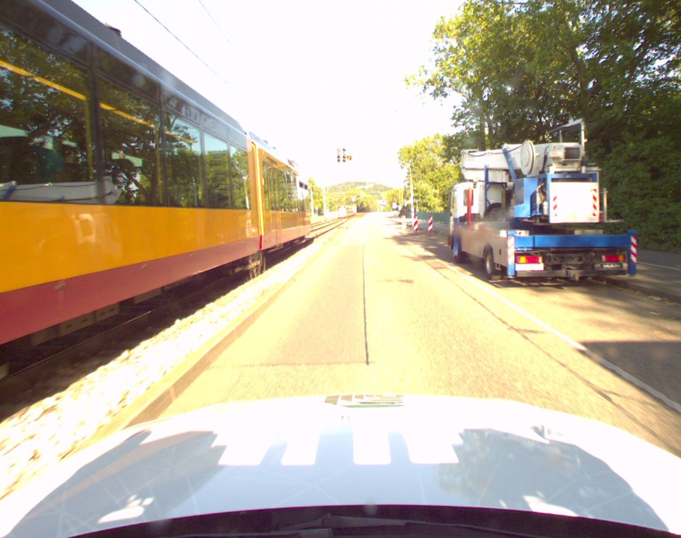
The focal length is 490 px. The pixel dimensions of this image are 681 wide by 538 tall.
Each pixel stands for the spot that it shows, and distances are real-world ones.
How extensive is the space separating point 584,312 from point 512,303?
1.13 metres

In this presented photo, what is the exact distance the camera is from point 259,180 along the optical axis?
12565mm

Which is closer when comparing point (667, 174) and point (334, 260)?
point (334, 260)

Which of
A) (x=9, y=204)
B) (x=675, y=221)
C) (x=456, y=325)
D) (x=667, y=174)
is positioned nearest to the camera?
(x=9, y=204)

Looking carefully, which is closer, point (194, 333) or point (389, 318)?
point (194, 333)

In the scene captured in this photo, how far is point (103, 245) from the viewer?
500cm

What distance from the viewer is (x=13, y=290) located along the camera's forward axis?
148 inches

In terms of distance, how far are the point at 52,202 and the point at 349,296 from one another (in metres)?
5.46

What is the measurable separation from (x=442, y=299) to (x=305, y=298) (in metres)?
2.40

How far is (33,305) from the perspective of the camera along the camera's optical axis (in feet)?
13.2

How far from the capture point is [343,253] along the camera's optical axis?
18200mm

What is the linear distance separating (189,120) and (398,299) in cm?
456

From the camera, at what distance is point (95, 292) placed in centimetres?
492

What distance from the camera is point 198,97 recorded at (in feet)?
28.3

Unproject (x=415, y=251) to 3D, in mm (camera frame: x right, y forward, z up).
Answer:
(2925, 18697, 715)

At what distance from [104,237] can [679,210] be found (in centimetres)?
1509

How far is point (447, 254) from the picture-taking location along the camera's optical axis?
17.2 metres

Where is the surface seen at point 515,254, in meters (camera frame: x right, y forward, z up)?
(3.86, 10.57, 0.34)

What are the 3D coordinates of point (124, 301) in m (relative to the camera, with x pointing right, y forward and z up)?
(-2.61, 6.10, -0.36)

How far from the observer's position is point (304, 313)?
297 inches

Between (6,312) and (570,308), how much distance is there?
7.10 metres

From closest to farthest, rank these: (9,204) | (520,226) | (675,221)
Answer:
(9,204) → (520,226) → (675,221)

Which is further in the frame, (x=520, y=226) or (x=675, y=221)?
(x=675, y=221)
